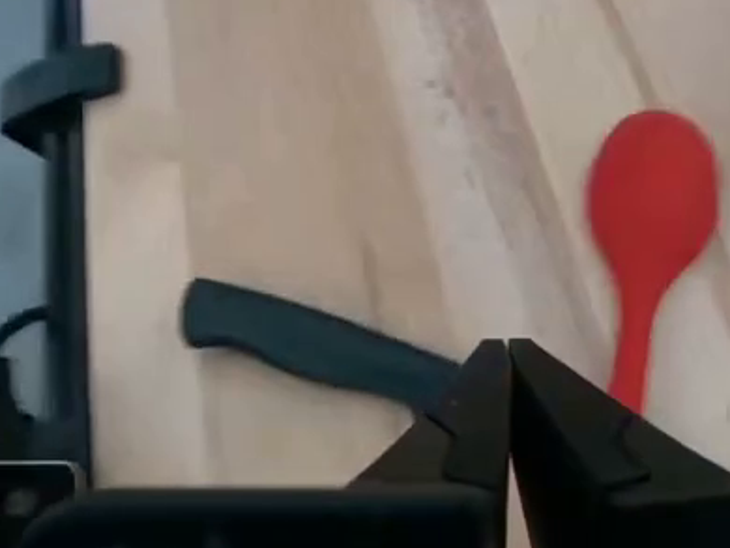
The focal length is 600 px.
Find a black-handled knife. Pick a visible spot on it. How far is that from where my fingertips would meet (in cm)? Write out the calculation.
Where the fingertips would meet: pixel (502, 360), depth ≈ 10.9 cm
Black-handled knife: pixel (306, 341), depth ≈ 19.9 cm
Ahead = object depth - fingertip depth = 19.9 - 10.9 = 9.0 cm
Right of the fingertips ≈ -5.6 cm
Down from the fingertips ≈ 0.9 cm
Straight-line distance = sqrt(ahead^2 + right^2 + down^2) = sqrt(9.0^2 + (-5.6)^2 + 0.9^2) = 10.6 cm
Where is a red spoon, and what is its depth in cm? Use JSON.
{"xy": [652, 180], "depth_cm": 19.8}
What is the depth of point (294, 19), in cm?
26.4
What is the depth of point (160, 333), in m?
0.225
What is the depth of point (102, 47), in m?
0.272
